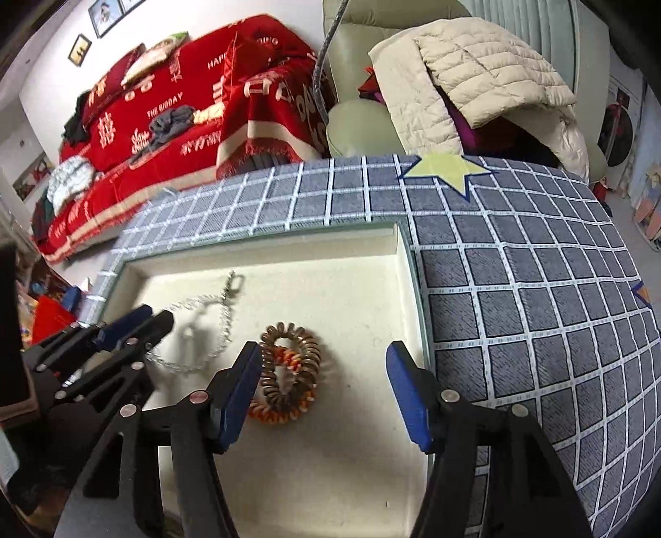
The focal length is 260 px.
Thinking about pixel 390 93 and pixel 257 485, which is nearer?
pixel 257 485

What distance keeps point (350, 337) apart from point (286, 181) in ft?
0.697

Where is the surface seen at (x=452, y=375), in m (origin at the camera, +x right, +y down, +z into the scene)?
(0.079, 0.066, 0.139)

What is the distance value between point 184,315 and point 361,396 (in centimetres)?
16.4

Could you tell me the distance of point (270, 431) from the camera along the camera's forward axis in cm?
13.3

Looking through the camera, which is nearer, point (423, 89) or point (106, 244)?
point (423, 89)

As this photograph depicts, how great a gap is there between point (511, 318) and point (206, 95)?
1555 mm

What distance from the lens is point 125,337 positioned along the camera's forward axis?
119 millimetres

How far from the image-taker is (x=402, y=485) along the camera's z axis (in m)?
0.103

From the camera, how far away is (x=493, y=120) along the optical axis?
14.84 inches

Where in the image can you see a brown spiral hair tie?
[291, 351]

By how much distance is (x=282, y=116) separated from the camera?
2.199 feet

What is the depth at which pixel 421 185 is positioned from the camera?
25.5 centimetres

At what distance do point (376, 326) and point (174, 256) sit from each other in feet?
0.640

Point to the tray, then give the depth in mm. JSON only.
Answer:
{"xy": [408, 264], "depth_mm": 159}

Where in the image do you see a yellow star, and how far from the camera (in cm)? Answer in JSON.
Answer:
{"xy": [447, 168], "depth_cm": 26.8}

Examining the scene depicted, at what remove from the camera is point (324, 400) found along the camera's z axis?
0.143m

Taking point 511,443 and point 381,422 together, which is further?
point 381,422

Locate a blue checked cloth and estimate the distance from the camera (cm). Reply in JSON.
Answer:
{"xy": [517, 290], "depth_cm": 16.4}

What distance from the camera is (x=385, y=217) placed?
23.3 centimetres

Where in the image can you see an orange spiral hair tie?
(264, 410)

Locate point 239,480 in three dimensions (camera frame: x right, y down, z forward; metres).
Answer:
(-0.057, 0.134, 0.113)
